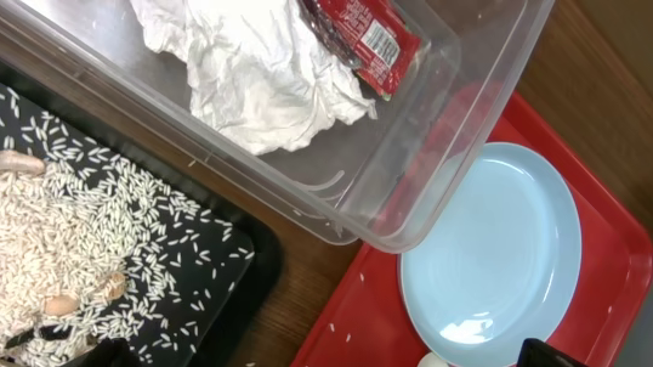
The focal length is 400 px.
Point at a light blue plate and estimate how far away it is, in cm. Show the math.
Pixel: (490, 269)
Edge pixels: (433, 351), (563, 180)
Size in pixels = sqrt((563 - 433)^2 + (351 - 180)^2) = 215 px
Physical size ≈ 18.4 cm
Distance from the camera = focal length * physical size / size in pixels = 400 * 18.4 / 215 = 34.2 cm
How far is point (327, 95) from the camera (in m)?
0.26
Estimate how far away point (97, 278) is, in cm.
23.2
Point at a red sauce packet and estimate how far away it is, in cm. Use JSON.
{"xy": [367, 20], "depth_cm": 26.3}
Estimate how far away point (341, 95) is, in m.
0.26
